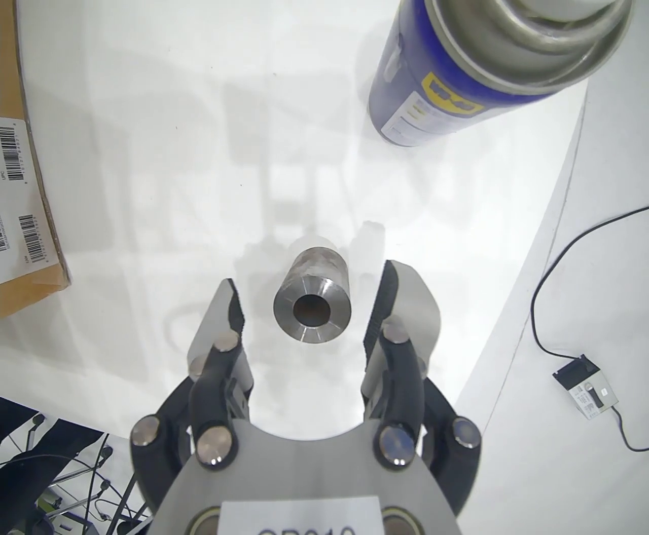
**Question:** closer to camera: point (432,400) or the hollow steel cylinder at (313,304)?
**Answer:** point (432,400)

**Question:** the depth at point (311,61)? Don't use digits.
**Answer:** twelve centimetres

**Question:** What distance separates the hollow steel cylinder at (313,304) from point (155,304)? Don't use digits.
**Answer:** fourteen centimetres

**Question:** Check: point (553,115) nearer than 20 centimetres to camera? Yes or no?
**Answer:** yes

